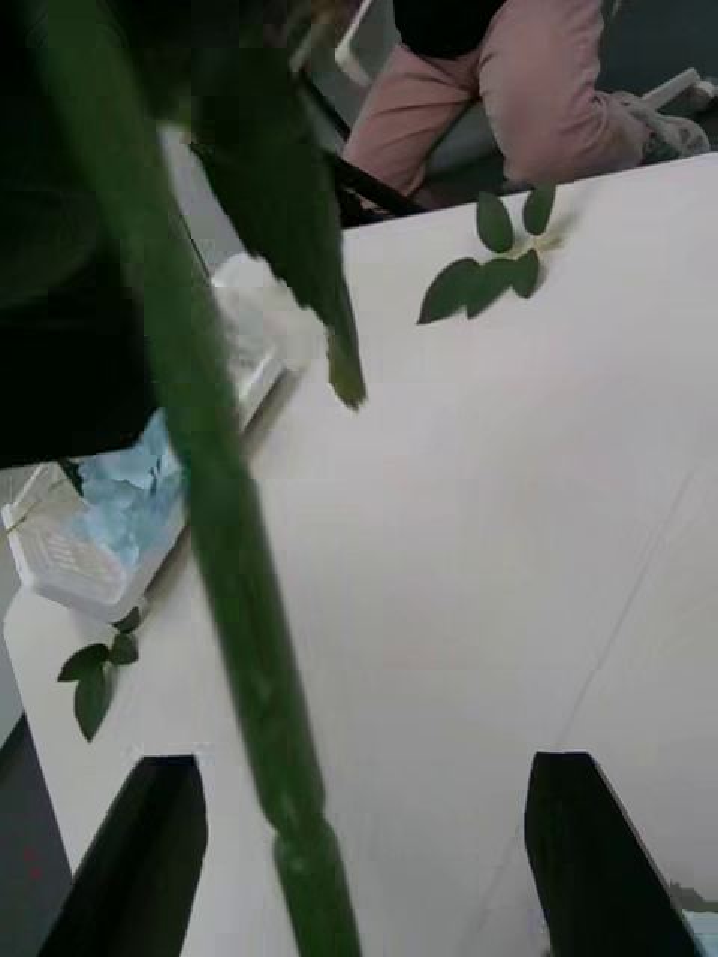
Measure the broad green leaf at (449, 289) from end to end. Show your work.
Real size: about 5.9 cm
Opposite edges: (435, 320), (466, 257)
Size in the image = sqrt((466 - 435)^2 + (320 - 257)^2) = 70 px
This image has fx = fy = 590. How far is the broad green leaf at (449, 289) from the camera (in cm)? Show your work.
Distance from the camera = focal length * real size / size in the image = 590 * 5.9 / 70 = 49.7 cm
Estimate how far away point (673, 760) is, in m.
0.256
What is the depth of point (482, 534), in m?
0.383
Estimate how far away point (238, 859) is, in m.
0.394
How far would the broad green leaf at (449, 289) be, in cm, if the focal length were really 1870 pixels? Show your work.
Distance from the camera = focal length * real size / size in the image = 1870 * 5.9 / 70 = 157.6 cm
